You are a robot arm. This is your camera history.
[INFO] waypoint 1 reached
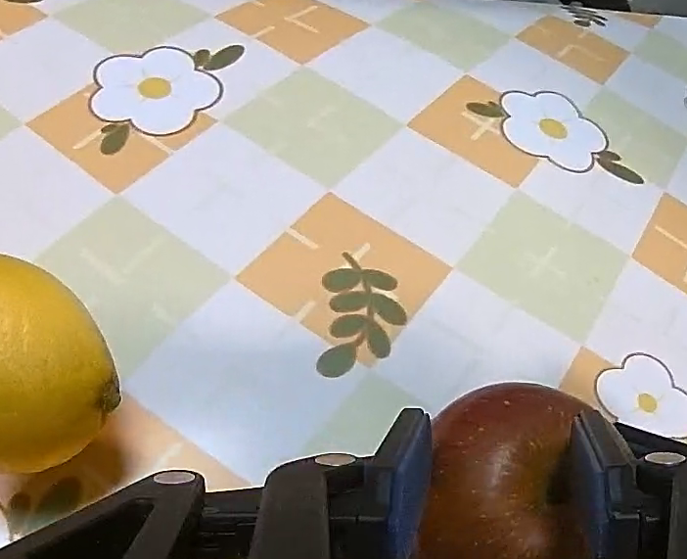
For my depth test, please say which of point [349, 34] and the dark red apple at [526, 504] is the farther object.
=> Point [349, 34].
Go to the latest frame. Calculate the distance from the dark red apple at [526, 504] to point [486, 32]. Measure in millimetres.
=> Approximately 290 millimeters.
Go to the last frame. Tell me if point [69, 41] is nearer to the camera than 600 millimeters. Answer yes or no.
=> Yes.
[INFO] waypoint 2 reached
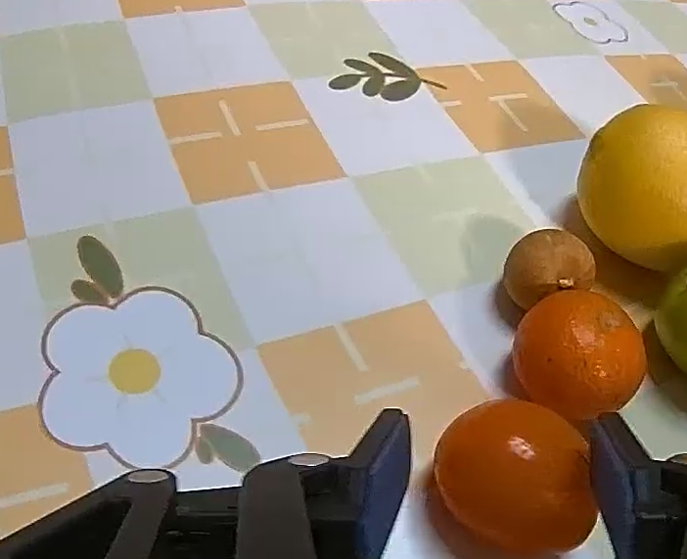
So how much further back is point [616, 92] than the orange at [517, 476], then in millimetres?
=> Approximately 180 millimeters.
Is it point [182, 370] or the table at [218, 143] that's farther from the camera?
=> The table at [218, 143].
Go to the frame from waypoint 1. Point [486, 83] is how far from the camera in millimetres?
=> Approximately 344 millimeters.
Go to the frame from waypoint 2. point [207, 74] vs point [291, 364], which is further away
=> Point [207, 74].
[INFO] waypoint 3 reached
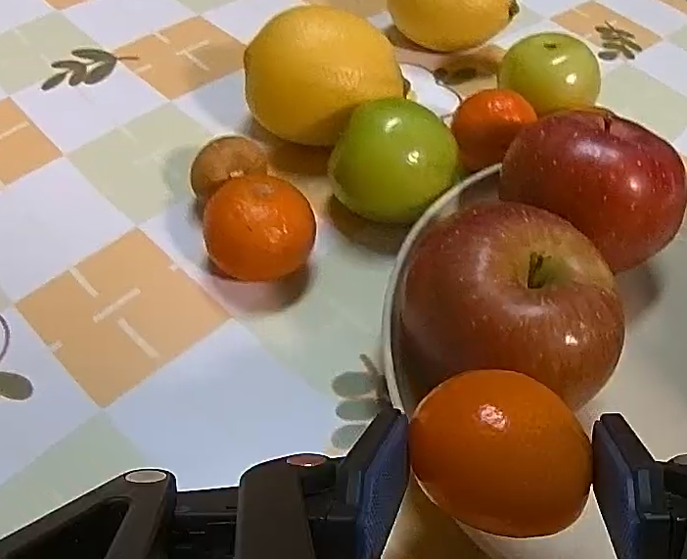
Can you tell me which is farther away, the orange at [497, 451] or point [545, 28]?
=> Point [545, 28].
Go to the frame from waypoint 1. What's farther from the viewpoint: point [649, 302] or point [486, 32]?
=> Point [486, 32].
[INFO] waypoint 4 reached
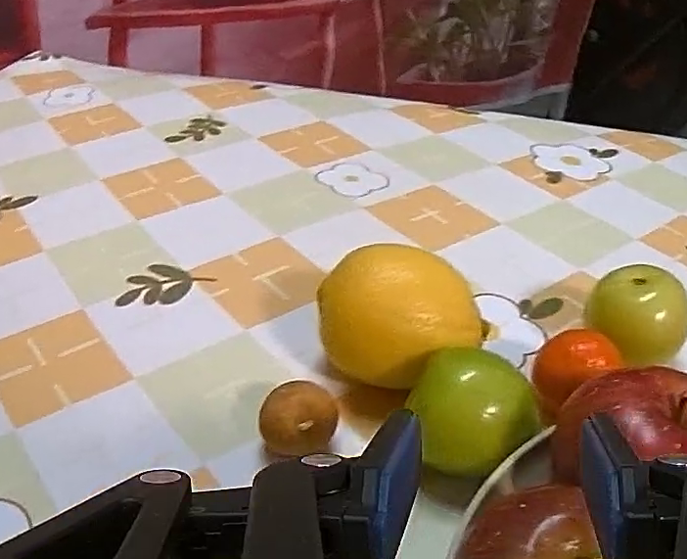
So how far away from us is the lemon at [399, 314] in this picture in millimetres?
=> Approximately 270 millimeters.
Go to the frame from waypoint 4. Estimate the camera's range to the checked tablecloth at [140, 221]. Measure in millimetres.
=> Approximately 394 millimeters.
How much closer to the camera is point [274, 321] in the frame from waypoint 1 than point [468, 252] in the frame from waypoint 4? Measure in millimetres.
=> 145 millimeters.
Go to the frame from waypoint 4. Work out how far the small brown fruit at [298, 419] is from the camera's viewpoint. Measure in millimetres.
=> Approximately 255 millimeters.
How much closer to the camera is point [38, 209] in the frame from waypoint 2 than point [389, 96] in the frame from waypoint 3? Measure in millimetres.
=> 59 millimeters.
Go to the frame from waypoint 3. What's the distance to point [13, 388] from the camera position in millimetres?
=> Approximately 220 millimeters.
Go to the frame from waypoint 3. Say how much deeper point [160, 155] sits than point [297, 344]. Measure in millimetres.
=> Approximately 53 millimeters.
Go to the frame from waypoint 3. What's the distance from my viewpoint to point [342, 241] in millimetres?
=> Approximately 274 millimeters.
